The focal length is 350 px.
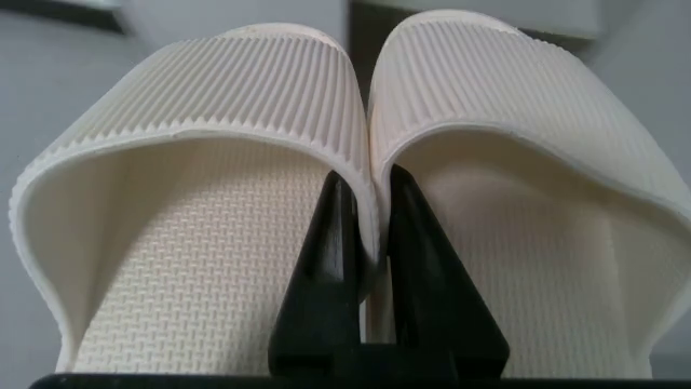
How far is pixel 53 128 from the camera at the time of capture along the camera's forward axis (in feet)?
1.247

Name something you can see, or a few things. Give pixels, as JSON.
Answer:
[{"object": "white slippers", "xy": [205, 259]}]
